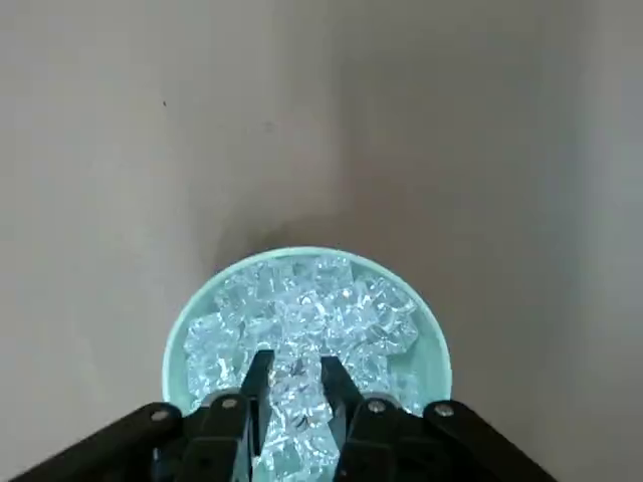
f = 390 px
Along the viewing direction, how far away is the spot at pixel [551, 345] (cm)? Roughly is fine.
24

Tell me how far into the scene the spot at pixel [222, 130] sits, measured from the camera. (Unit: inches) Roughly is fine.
8

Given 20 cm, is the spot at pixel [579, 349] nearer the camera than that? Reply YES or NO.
NO.

